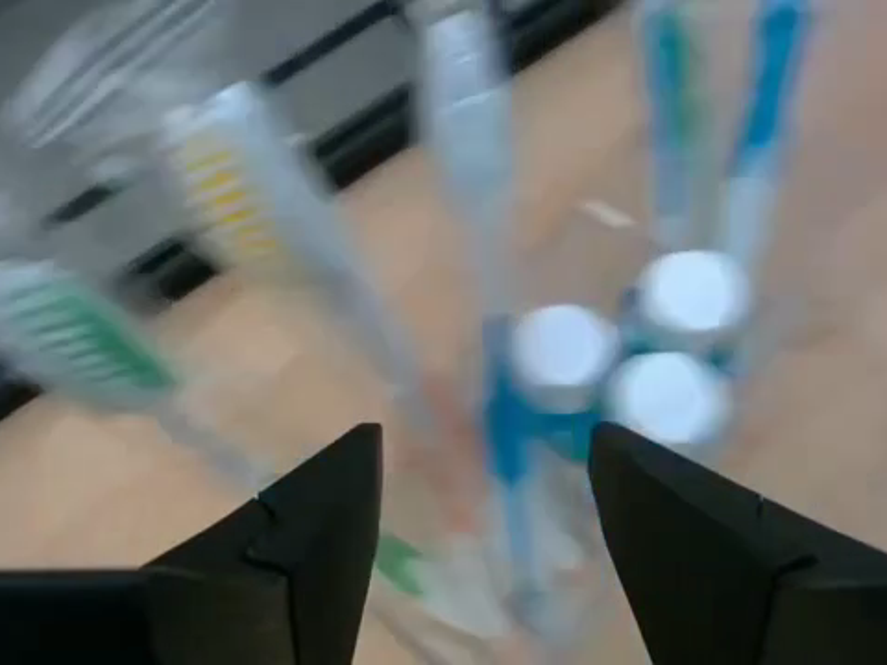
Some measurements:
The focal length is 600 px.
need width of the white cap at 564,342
Approx. 2.3 cm.

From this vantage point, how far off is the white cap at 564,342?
Approx. 14.2 cm.

